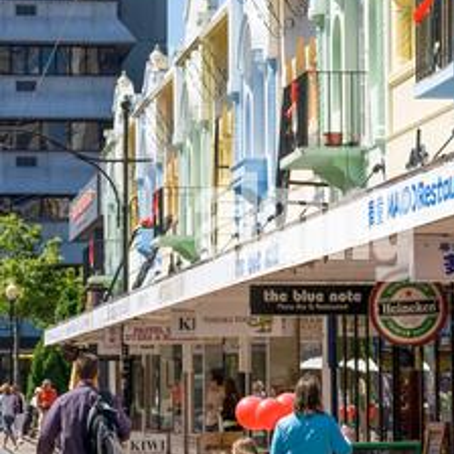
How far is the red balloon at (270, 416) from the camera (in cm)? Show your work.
Endpoints: (269, 397), (269, 431)
True size: about 35.4 cm
Apparent size = 431 - 397 = 34 px
Focal length: about 2210 px
Depth = focal length * true size / apparent size = 2210 * 35.4 / 34 = 2301.0 cm
